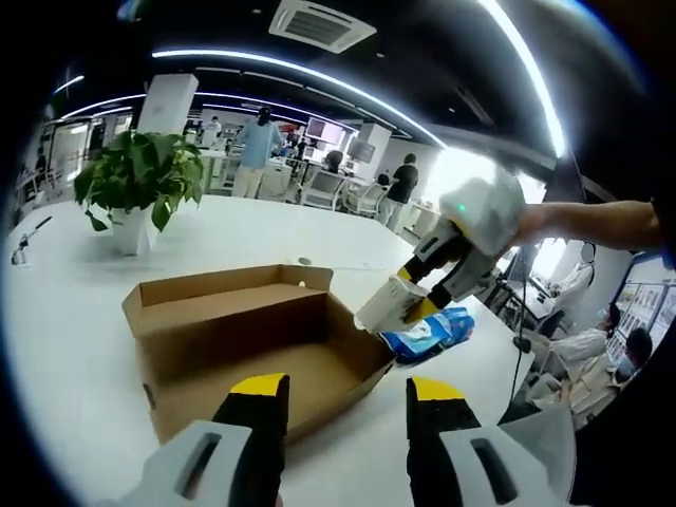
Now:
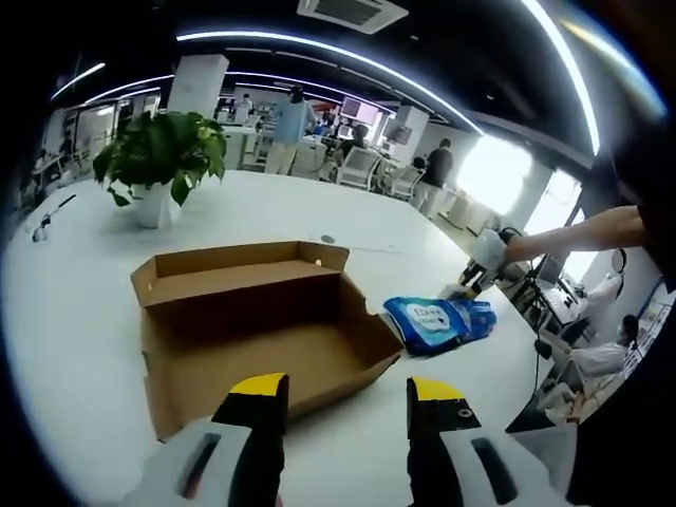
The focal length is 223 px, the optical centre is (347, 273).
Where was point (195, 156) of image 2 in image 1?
[172, 180]
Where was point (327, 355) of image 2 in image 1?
[321, 372]
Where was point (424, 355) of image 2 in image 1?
[411, 363]
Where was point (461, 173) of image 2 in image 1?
[426, 187]
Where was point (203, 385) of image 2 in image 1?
[203, 413]
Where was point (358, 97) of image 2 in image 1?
[323, 117]
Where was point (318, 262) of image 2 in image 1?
[302, 284]
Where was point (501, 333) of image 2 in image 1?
[479, 335]
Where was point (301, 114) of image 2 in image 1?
[268, 136]
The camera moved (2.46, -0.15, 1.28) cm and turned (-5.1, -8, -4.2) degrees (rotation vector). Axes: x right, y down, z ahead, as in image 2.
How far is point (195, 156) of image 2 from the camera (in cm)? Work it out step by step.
Same point in image 1: (172, 180)
Lens distortion: too large to triangulate
Depth: about 36.9 cm
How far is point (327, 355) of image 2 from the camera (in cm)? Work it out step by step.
Same point in image 1: (321, 372)
Lens distortion: too large to triangulate
Depth: about 31.8 cm
